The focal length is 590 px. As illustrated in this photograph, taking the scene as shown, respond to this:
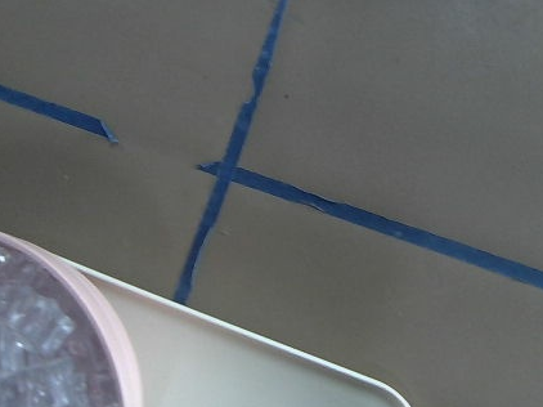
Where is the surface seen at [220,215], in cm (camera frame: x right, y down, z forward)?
(-3.2, 0.8, 38.3)

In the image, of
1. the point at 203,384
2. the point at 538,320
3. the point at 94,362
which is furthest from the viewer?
the point at 203,384

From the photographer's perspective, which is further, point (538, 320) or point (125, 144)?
point (125, 144)

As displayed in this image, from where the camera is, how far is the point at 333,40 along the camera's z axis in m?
0.376

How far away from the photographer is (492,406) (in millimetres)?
354

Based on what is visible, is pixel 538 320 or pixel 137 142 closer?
pixel 538 320

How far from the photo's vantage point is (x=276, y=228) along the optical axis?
0.377 meters

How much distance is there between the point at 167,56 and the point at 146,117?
0.142 feet

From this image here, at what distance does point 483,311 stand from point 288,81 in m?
0.186

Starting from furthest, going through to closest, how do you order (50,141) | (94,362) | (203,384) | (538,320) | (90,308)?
(50,141)
(203,384)
(538,320)
(94,362)
(90,308)

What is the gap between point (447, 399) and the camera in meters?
0.358

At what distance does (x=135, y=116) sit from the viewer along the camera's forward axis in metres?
0.394

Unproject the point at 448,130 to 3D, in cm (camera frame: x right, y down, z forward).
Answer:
(11.0, -4.5, 36.3)

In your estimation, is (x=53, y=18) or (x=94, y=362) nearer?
(x=94, y=362)

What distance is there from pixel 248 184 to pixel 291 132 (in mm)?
43

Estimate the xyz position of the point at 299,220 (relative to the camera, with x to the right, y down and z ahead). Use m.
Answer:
(0.017, 0.011, 0.375)

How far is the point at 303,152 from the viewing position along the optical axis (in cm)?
37.6

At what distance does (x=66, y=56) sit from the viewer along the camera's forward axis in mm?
402

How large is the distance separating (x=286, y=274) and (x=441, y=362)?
0.107 metres

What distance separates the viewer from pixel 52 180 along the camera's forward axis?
40.0 cm

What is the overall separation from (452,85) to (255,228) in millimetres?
153

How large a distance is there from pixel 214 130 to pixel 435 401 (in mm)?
215

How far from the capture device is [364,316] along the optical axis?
1.204ft
